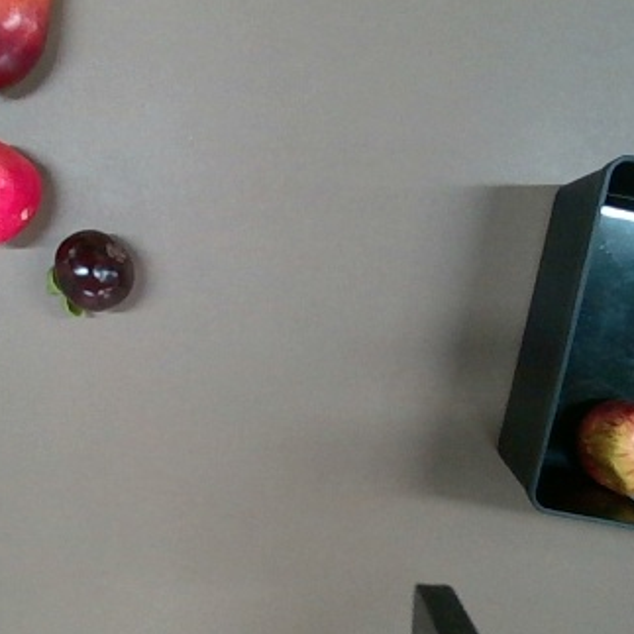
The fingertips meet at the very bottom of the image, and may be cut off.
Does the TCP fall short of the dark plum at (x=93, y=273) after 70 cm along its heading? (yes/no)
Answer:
No.
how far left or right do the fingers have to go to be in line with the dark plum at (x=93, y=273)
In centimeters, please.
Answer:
Left: 9 cm.
